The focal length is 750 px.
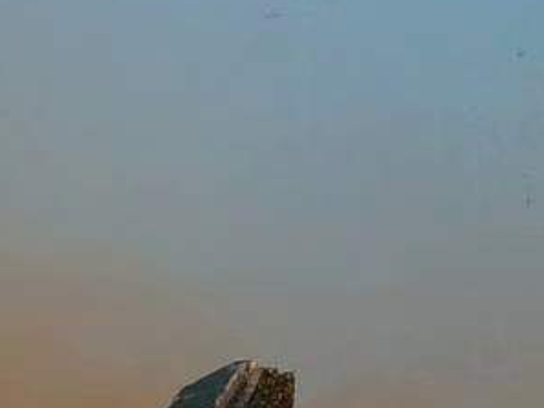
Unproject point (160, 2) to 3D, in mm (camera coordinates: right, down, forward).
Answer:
(-23, -43, 170)

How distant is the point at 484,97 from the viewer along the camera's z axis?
0.169 metres

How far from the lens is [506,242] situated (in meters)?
0.163

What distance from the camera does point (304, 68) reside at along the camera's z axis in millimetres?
169

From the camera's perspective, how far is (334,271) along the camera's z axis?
16.0 cm

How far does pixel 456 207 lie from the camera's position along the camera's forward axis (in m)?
0.165

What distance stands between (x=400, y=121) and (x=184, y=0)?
0.053 meters

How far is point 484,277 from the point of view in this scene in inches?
6.30

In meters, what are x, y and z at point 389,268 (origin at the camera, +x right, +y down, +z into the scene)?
(0.026, 0.014, 0.161)

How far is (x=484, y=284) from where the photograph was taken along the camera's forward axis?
0.523 ft

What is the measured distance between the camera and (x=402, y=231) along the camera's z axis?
0.536 feet

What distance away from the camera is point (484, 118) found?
0.168 metres

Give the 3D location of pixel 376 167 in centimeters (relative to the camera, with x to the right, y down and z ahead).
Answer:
(2.3, -0.8, 16.7)
